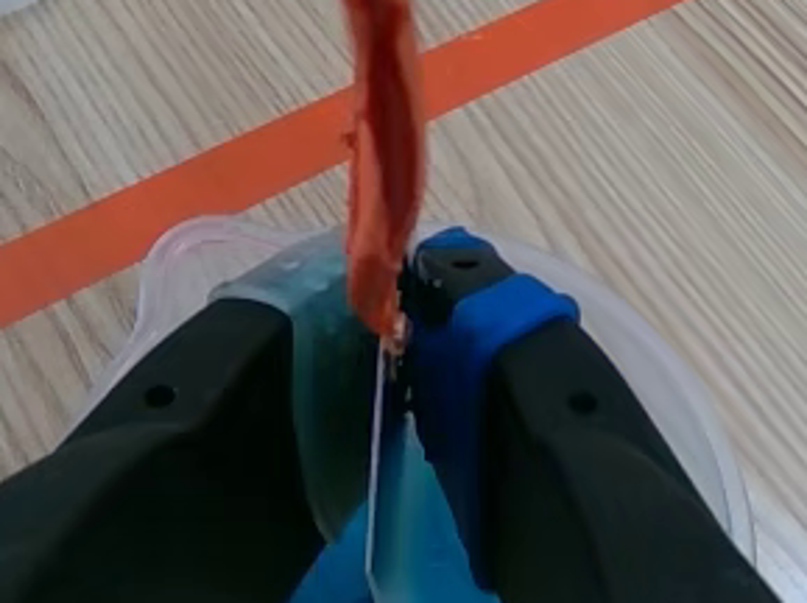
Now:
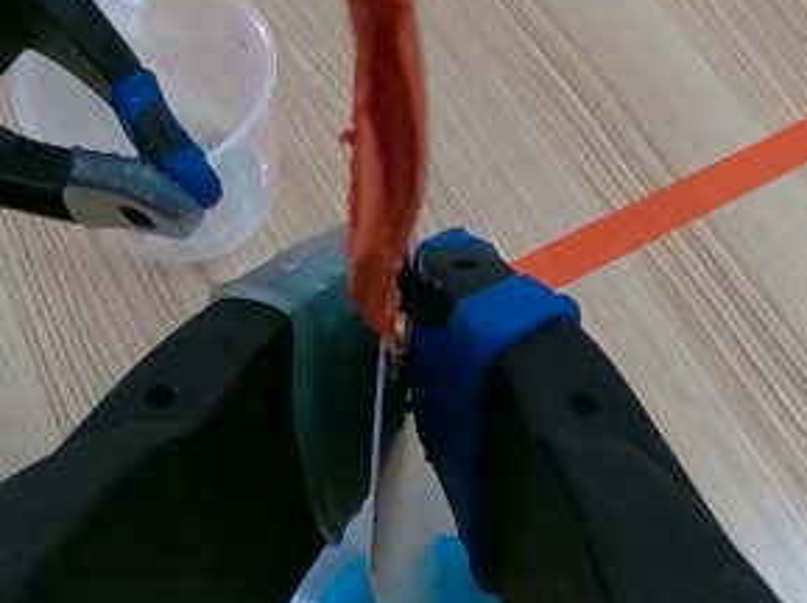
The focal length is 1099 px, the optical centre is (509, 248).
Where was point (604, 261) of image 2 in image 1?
[616, 26]
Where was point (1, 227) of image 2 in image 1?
out of view
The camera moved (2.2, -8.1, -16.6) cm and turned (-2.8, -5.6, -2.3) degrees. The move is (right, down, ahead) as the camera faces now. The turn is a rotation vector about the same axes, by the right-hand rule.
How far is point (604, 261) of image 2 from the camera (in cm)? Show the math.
In image 1: (616, 26)
Lens distortion: small
Without the rotation = (616, 26) rotated by (2.8, 5.6, 2.3) degrees = (738, -28)
Disparity in y = -28 - 261 = -289 px
Pixels from centre = -28 - 248 = -276 px
Depth = (focal length · move down - pixels from centre · move ahead) / disparity = (1099 · (-8.1) - (-276) · (-16.6)) / (-289) = (-8901.9 - 4581.6) / (-289) = -13483.5 / (-289) = 46.7 cm
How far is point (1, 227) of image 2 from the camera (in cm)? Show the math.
In image 1: out of view, so can't triangulate
Depth by eye ≈ 45.7 cm
